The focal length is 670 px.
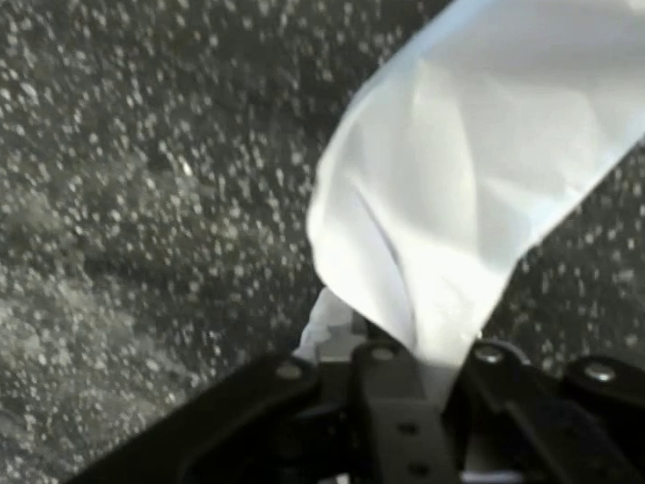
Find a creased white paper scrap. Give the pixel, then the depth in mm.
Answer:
(491, 138), 133 mm

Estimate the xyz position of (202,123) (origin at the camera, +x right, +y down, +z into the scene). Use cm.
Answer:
(-3.0, -2.9, 16.5)

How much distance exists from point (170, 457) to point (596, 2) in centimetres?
11.1

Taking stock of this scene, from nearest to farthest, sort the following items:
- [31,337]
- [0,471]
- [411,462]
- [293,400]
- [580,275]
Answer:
[411,462]
[293,400]
[580,275]
[31,337]
[0,471]

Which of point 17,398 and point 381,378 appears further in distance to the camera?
point 17,398

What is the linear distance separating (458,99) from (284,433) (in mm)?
72

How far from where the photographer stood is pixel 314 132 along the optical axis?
0.160 metres

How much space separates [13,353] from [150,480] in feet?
0.468

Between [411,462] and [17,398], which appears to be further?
[17,398]

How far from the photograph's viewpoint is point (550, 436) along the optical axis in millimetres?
99

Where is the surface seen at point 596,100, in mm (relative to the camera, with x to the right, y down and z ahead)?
(52, -27, 132)

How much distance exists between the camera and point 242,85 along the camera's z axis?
158mm

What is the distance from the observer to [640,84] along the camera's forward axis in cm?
13.2

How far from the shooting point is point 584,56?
0.430 ft

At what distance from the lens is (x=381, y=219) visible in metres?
0.138

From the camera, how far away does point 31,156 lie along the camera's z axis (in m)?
0.178

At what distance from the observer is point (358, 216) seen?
0.458 feet
